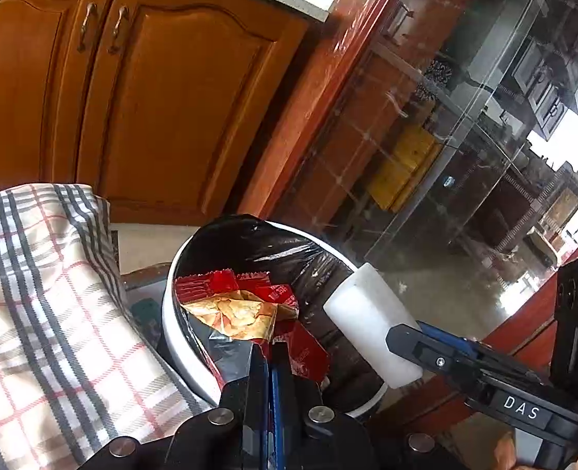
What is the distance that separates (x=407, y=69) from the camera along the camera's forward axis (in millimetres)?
554

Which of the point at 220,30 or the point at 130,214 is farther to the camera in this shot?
the point at 130,214

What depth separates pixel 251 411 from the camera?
0.07 meters

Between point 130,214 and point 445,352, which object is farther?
point 130,214

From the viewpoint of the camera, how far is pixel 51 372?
0.448 feet

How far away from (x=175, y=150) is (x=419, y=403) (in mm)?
773

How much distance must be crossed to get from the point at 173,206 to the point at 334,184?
1.548ft

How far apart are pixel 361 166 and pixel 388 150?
63 millimetres

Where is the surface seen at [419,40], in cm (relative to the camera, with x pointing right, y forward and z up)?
(26.7, 52.6, 40.0)

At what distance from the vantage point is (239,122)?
776 millimetres

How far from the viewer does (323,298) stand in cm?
33.1

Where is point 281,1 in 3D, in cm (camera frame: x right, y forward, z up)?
(-0.7, 56.9, 51.7)

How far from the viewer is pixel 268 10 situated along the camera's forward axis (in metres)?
0.59

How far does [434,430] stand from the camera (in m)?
0.42

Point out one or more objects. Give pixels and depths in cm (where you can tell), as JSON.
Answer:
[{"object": "glass door", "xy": [497, 124]}, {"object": "white trash bin", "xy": [181, 357], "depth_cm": 16.8}, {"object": "plaid-clothed table", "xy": [5, 357], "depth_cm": 12.3}, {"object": "crumpled red snack bag", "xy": [248, 313], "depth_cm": 12.1}]

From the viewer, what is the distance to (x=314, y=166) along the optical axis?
0.74 meters

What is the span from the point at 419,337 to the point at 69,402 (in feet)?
0.65

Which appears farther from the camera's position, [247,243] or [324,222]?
[324,222]
